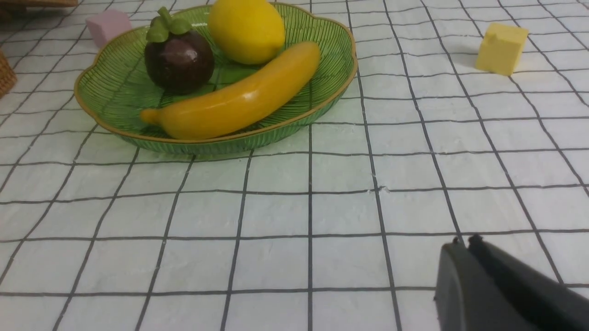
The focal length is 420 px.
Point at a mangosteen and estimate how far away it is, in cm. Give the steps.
Position in the image: (178, 53)
Edge pixels: (157, 85), (193, 30)
Size in the image = sqrt((193 - 157)^2 + (85 - 30)^2) = 66 px
Actual size: about 6.0 cm
Depth = focal length * actual size / size in the image = 420 * 6.0 / 66 = 38.2 cm
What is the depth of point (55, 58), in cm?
48.4
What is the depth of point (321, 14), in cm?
52.2
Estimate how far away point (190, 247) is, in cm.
27.0
